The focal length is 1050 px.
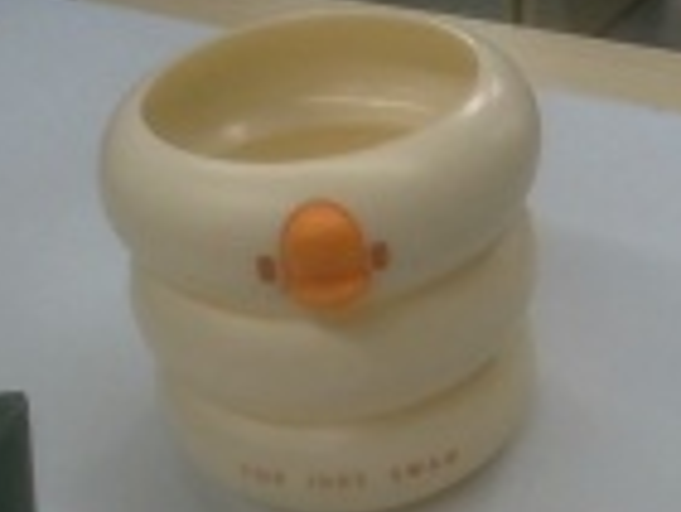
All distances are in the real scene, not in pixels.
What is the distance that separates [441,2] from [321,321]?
2007mm

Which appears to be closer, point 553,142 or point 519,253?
point 519,253

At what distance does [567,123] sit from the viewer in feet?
1.419

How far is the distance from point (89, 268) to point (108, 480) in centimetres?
10.9

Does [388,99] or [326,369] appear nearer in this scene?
[326,369]

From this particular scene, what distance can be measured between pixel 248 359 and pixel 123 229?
4.1 cm

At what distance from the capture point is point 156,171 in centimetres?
22.8

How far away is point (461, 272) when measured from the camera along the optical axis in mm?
238

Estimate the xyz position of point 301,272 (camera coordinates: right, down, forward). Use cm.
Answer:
(-0.8, 0.4, 21.4)

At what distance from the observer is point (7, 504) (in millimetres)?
86

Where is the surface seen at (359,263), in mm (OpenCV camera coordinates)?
(4, 2, 214)

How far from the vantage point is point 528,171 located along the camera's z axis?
0.242 metres

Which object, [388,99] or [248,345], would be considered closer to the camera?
[248,345]

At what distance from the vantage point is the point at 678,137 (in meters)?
0.415

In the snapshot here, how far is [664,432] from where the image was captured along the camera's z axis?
0.939 ft

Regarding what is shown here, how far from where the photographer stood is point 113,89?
500mm

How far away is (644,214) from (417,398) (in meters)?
0.161

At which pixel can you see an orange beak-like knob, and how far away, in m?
(321, 253), 0.211 m
